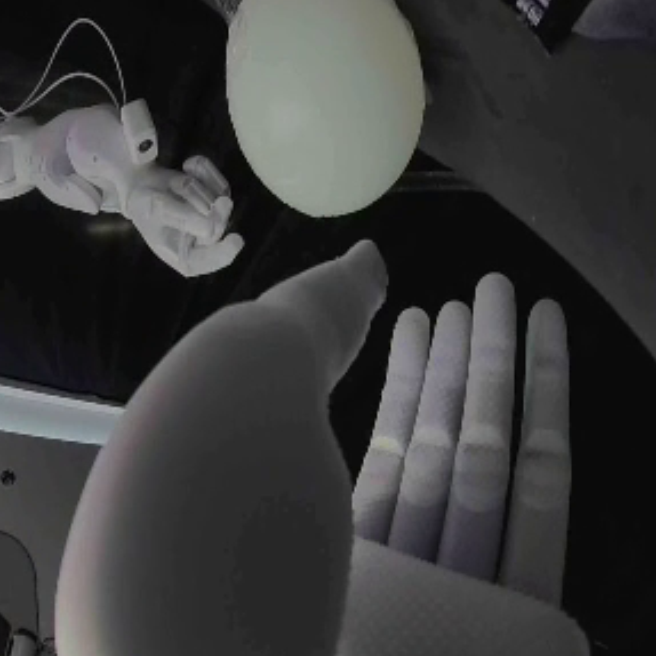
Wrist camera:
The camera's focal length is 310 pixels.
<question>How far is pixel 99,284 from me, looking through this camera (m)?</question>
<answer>1.20 m</answer>
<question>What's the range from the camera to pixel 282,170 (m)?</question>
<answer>0.23 m</answer>
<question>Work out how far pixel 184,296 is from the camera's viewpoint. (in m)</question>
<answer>1.45 m</answer>
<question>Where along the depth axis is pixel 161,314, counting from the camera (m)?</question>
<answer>1.45 m</answer>
